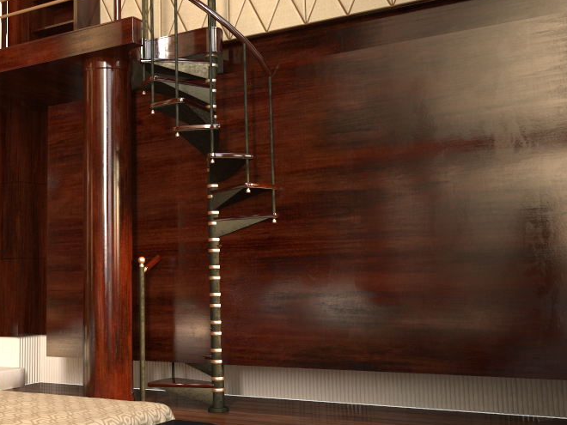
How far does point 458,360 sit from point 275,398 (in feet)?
4.95

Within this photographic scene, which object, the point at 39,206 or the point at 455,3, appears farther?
the point at 39,206

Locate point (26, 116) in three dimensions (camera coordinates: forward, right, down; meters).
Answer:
(6.03, -2.09, -0.78)

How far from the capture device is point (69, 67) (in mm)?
4930

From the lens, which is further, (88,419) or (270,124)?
(270,124)

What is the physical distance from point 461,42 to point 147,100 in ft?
6.80

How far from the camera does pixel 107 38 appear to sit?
15.0ft

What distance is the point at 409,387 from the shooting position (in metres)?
4.68

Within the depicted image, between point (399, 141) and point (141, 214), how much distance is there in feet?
5.87

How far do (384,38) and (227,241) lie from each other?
5.51 ft

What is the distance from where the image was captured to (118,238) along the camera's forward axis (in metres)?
4.66

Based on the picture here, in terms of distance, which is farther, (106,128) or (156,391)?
(156,391)

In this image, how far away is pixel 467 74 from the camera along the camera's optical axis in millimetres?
4039

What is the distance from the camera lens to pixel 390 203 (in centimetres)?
419

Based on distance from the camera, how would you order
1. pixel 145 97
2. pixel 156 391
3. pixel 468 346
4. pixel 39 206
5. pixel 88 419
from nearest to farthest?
1. pixel 88 419
2. pixel 468 346
3. pixel 145 97
4. pixel 156 391
5. pixel 39 206

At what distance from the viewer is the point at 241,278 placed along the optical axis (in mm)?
4585

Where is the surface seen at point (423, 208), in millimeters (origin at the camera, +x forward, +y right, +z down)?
(4106, 737, -25)

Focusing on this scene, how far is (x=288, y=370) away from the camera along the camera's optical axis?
5047 millimetres

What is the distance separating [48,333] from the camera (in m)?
5.27

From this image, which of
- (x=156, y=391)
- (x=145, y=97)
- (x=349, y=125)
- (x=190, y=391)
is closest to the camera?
(x=349, y=125)

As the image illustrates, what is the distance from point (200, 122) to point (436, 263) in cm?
164

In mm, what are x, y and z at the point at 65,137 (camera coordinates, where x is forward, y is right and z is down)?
(5312, -1549, -531)

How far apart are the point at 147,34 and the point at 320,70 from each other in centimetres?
130
